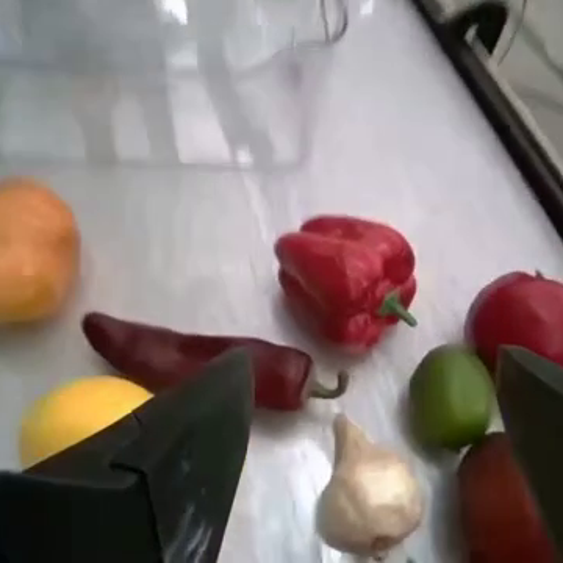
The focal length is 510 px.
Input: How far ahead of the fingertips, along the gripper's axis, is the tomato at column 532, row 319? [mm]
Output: 162 mm forward.
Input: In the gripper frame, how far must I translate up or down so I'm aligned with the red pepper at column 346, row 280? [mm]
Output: Move 43 mm down.
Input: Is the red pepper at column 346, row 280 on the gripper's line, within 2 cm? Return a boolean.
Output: False
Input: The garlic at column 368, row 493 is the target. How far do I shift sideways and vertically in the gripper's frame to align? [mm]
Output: The gripper should go 11 mm to the right and 129 mm down.
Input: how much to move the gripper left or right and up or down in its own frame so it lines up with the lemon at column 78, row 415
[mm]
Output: The sideways and vertical offset from the gripper's axis to the lemon at column 78, row 415 is 125 mm to the left and 84 mm down.
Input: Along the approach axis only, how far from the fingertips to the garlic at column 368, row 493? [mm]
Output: Approx. 102 mm.
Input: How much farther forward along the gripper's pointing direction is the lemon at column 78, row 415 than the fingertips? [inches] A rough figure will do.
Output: It's 4 in.
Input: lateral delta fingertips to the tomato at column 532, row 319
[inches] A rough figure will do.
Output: Close to 4 in to the right.
